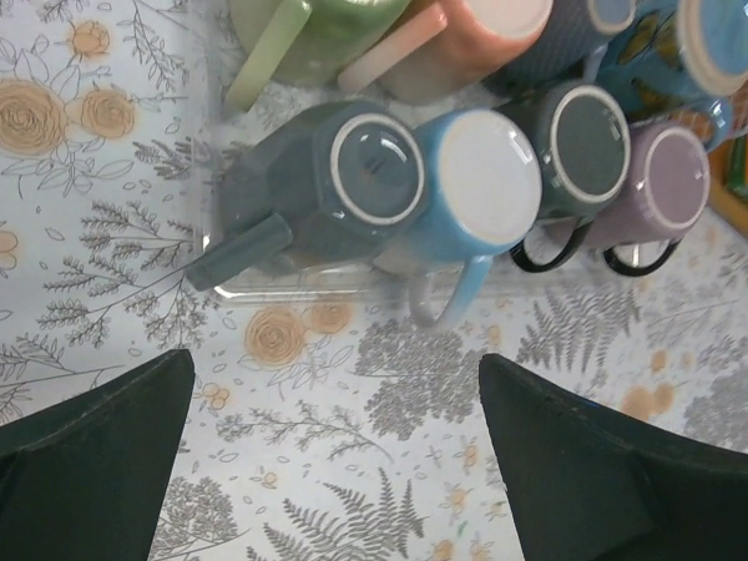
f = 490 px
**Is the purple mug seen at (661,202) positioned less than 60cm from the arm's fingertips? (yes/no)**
Yes

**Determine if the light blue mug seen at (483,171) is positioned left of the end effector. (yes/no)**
No

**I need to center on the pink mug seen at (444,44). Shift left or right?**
Right

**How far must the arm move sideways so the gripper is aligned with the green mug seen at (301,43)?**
2.0cm left

